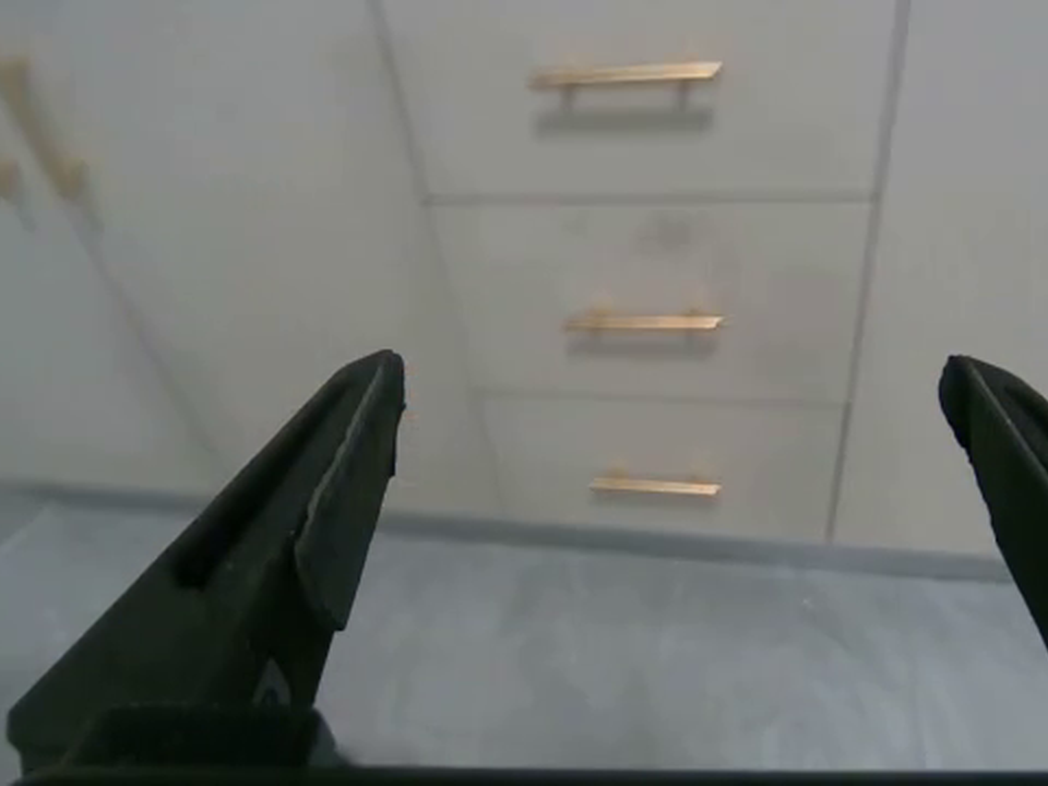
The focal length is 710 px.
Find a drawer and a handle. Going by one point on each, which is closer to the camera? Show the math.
Drawer: pixel (767, 129), depth ≈ 61.8 cm
Handle: pixel (64, 167), depth ≈ 74.3 cm
Depths: 61.8 < 74.3
Closer to the camera: drawer
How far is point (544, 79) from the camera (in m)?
0.603
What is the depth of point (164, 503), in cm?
119.9
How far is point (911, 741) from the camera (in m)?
0.816
